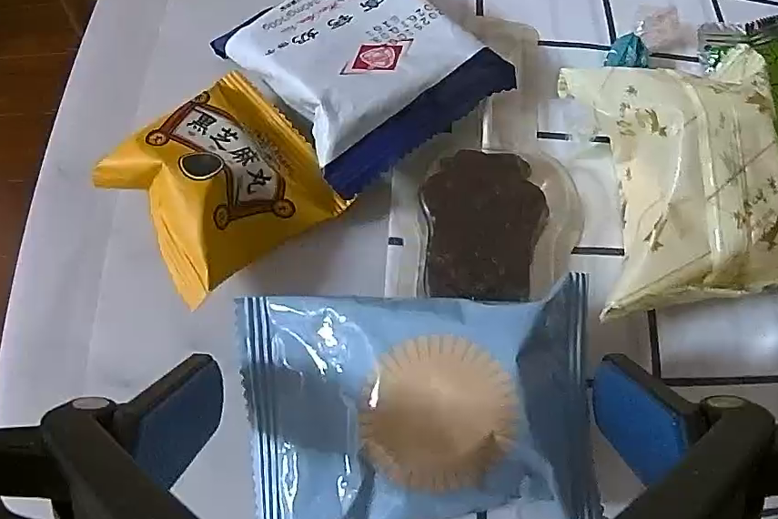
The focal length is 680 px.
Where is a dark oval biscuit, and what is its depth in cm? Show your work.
Pixel: (484, 205)
Endpoints: (429, 225), (544, 225)
Span in pixels = 544 - 429 = 115 px
True span: about 3.3 cm
Distance from the camera = focal length * true span / span in pixels = 680 * 3.3 / 115 = 19.5 cm
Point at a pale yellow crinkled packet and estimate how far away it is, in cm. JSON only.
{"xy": [712, 217], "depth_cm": 15.6}
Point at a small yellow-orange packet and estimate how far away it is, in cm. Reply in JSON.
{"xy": [231, 180], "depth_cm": 17.1}
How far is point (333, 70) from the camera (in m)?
0.190
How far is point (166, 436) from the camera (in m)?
0.105
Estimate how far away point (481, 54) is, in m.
0.195
